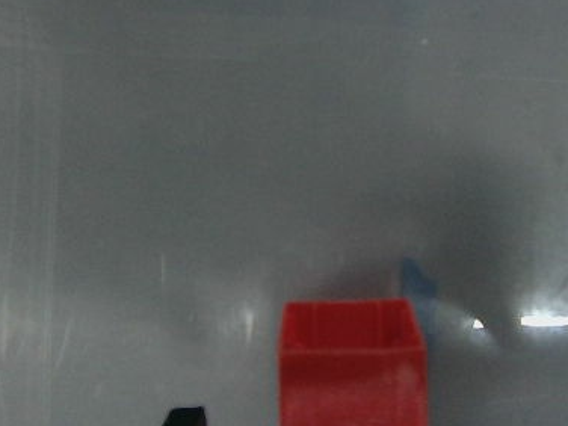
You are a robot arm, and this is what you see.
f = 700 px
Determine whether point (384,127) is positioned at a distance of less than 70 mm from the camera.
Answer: No
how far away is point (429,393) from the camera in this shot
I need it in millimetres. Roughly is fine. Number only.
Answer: 189
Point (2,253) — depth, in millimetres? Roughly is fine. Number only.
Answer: 184
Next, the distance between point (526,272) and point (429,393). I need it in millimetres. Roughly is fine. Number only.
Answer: 42
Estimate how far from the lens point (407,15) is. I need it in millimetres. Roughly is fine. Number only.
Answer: 166
